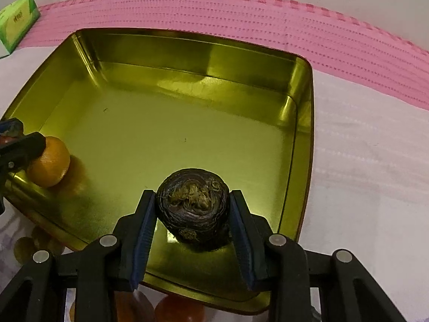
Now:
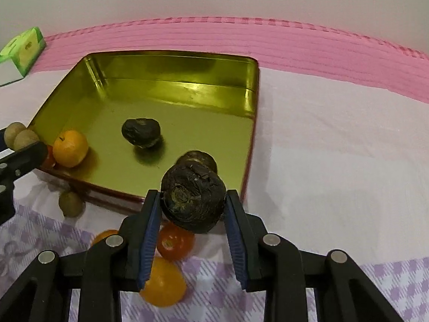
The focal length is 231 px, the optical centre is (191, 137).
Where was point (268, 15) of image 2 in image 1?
[305, 0]
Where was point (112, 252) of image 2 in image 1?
on the gripper
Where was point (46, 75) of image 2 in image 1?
[34, 52]
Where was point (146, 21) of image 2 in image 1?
out of view
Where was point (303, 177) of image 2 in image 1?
[346, 226]
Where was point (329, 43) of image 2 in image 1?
[373, 45]
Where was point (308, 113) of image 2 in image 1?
[357, 136]
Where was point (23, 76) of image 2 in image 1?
[9, 52]
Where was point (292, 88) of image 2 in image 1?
[339, 99]
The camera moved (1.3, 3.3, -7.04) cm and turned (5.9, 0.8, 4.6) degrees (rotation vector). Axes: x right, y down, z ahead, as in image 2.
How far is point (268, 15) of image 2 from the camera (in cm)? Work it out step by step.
Same point in image 1: (305, 0)
Lens distortion: too large to triangulate
Depth by eye: about 37.7 cm
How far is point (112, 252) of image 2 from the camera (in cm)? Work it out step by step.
Same point in image 1: it moves with the camera, so can't triangulate
Depth by eye: about 7.1 cm
